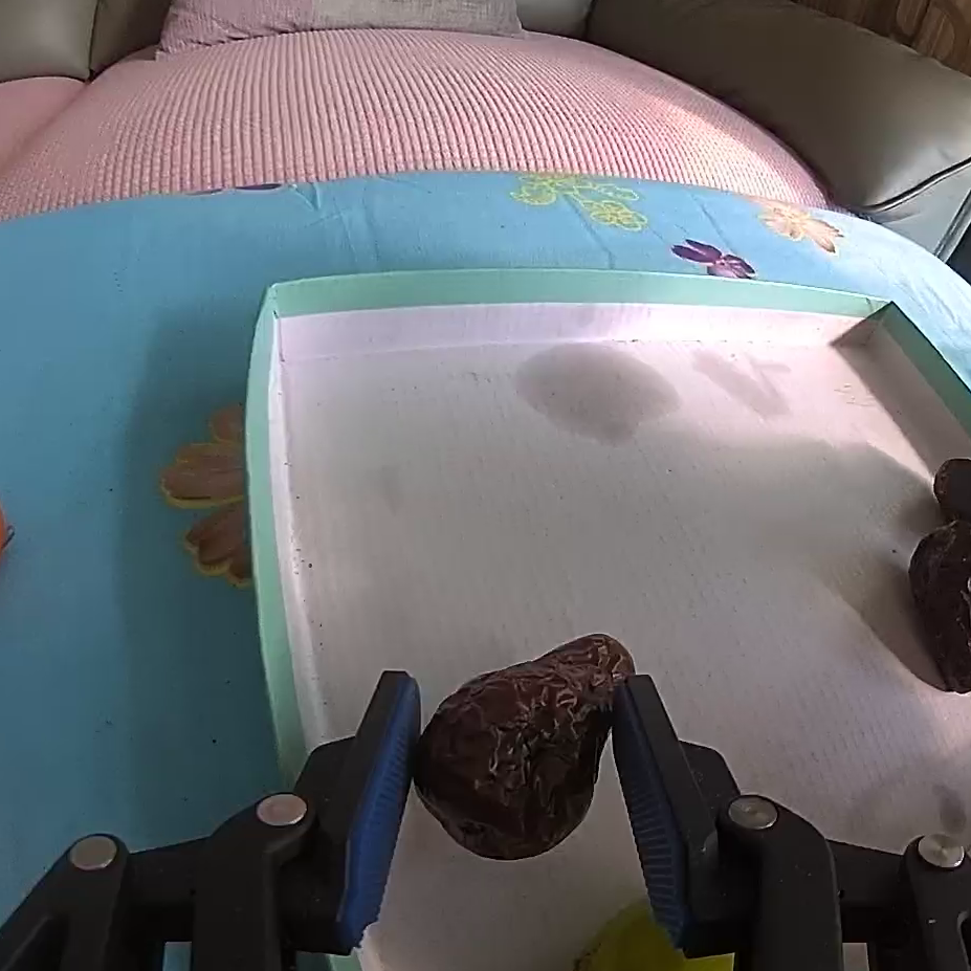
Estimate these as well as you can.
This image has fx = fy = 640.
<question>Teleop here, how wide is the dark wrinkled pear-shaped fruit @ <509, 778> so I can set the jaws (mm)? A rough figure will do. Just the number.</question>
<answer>32</answer>
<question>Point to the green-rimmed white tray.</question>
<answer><263, 516></answer>
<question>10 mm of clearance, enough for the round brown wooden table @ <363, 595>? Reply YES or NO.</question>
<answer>No round brown wooden table in view.</answer>
